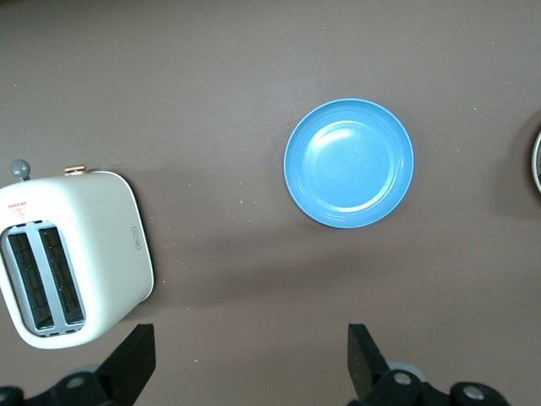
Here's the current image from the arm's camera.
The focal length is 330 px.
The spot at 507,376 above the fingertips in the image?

no

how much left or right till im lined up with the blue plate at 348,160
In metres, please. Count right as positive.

0.129

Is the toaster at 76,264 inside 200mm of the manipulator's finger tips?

no

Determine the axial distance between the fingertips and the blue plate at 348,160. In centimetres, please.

36.5

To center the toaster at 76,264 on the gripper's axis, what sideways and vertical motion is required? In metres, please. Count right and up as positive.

-0.233, -0.030

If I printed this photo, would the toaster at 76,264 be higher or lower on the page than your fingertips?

higher

